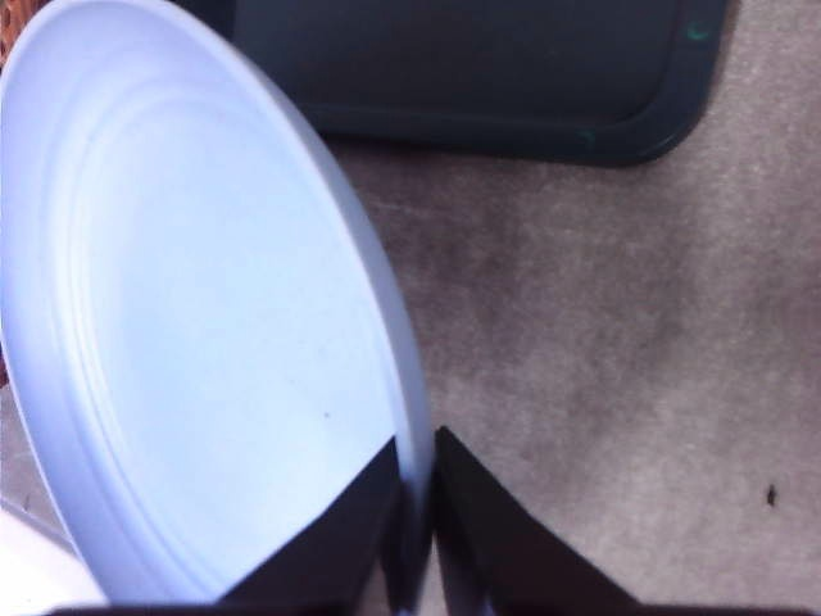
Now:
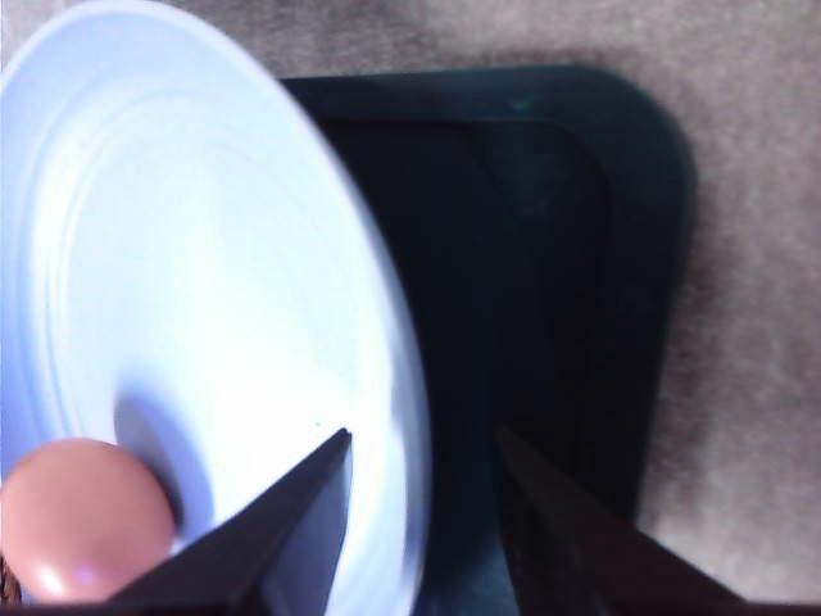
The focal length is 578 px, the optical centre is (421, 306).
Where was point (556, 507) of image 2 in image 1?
on the gripper
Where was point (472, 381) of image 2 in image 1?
out of view
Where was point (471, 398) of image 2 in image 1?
out of view
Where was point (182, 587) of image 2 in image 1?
on the gripper
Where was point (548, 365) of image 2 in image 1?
out of view
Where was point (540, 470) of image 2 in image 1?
on the gripper
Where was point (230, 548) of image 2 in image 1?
on the gripper
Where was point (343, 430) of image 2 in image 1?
on the gripper
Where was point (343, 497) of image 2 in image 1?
on the gripper
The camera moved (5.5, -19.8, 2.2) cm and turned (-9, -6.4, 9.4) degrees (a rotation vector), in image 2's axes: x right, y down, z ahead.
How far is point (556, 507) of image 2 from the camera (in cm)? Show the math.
Match in image 1: it moves with the camera, so can't triangulate
Depth ≈ 8.8 cm
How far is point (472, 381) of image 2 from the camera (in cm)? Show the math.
Match in image 1: out of view, so can't triangulate
Depth ≈ 12.7 cm
